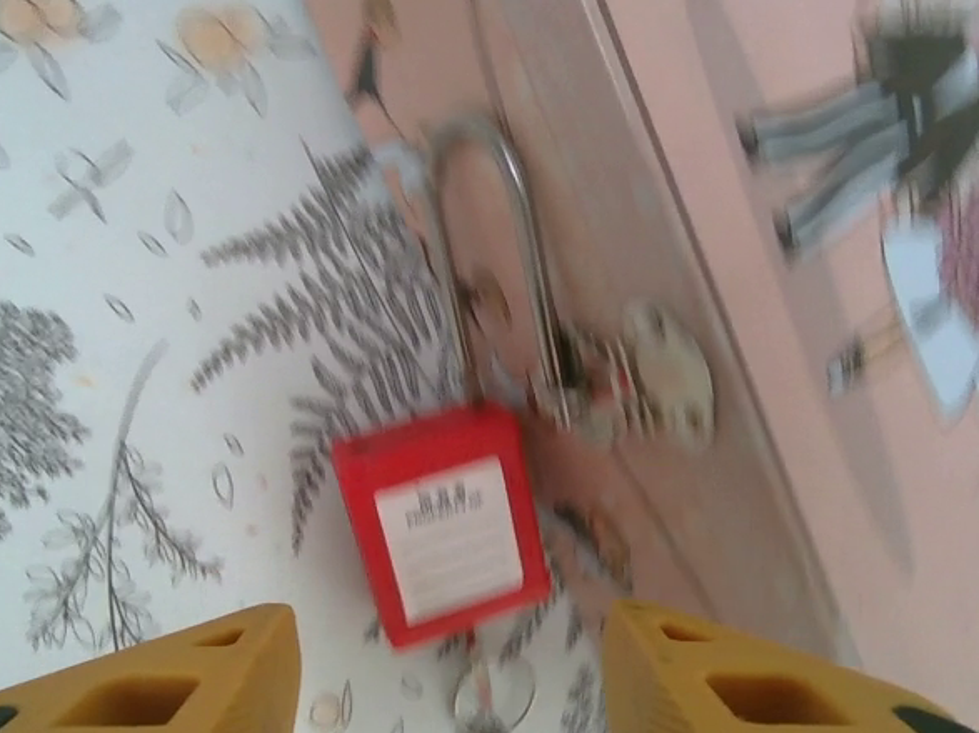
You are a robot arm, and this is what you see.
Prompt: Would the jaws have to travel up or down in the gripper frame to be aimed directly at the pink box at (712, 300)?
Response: Up

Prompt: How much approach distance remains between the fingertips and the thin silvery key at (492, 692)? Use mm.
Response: About 51 millimetres

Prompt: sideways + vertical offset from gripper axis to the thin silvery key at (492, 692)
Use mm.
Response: 11 millimetres to the right, 73 millimetres down

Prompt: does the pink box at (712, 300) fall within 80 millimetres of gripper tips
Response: Yes

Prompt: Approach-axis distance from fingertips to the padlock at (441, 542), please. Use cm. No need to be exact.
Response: About 4 centimetres

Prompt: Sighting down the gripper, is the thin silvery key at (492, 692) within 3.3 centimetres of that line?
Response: No

